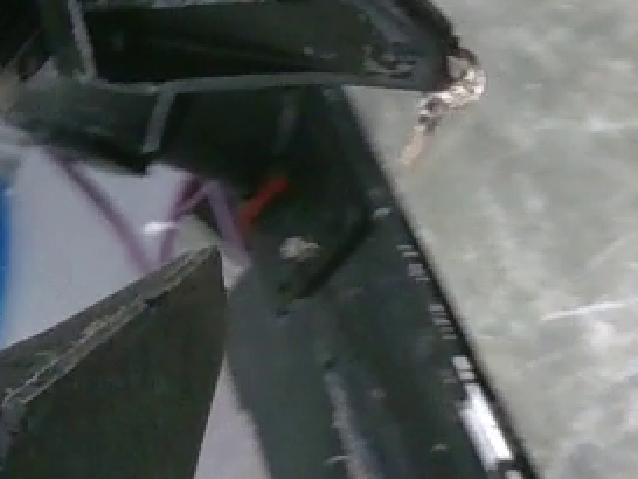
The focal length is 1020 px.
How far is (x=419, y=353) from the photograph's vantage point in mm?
417

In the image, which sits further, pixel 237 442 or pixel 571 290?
pixel 237 442

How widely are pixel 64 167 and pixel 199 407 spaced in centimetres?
63.9

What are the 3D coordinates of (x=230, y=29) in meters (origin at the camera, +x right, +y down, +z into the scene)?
(-0.020, -0.048, 0.236)

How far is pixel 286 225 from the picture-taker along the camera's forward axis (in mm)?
506

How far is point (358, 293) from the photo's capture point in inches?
18.04

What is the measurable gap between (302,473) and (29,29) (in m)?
0.268

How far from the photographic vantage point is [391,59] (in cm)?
23.2

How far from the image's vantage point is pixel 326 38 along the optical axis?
0.233m

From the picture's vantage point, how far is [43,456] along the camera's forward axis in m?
0.097

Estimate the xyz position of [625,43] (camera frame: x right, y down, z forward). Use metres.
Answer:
(0.116, -0.074, 0.369)

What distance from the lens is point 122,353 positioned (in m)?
0.115

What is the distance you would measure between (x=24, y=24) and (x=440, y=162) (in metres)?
0.238

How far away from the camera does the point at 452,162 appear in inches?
17.03

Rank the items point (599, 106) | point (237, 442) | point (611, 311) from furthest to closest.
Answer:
point (237, 442)
point (599, 106)
point (611, 311)

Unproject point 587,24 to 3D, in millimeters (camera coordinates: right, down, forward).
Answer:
(107, -85, 388)

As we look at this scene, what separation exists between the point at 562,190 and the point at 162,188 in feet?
1.025

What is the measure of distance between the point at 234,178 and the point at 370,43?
29.6 cm

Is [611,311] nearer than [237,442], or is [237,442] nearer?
[611,311]

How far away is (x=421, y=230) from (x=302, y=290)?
0.239 ft

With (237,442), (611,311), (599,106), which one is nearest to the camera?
(611,311)

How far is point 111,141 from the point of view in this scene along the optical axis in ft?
1.477
